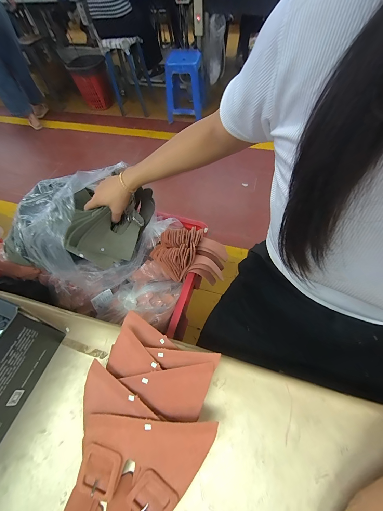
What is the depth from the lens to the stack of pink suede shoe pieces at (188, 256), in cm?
62.9
